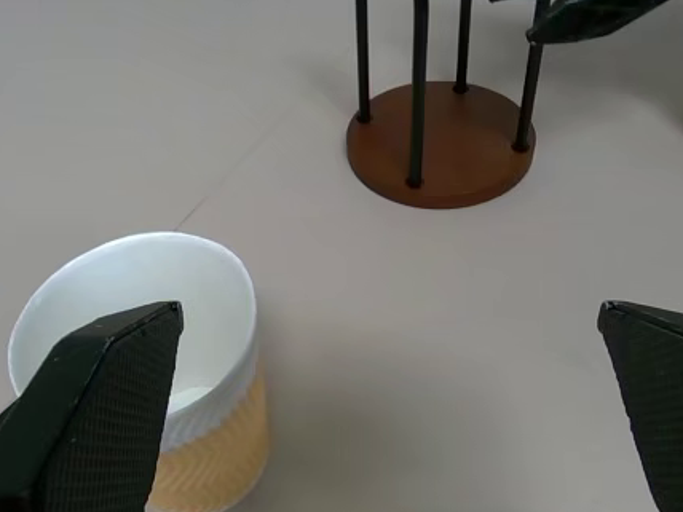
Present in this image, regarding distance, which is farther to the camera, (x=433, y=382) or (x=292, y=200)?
(x=292, y=200)

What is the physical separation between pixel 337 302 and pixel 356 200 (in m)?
0.07

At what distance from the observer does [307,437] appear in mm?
245

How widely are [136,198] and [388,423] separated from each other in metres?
0.19

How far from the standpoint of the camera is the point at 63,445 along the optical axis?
0.204ft

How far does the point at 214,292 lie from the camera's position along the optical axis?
193 mm

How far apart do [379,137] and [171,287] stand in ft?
0.63

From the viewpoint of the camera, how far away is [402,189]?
331 mm

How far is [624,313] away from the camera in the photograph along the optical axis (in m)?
0.10

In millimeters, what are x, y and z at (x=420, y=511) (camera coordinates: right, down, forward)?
(28, 92, 223)

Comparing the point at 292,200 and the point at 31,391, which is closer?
the point at 31,391

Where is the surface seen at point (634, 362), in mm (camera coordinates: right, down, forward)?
(44, 16, 95)

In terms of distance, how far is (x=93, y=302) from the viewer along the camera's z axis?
0.20m

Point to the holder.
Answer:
(439, 147)

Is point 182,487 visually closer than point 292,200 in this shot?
Yes

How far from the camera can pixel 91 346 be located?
0.07 m

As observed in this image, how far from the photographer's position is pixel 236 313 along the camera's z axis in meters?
0.19
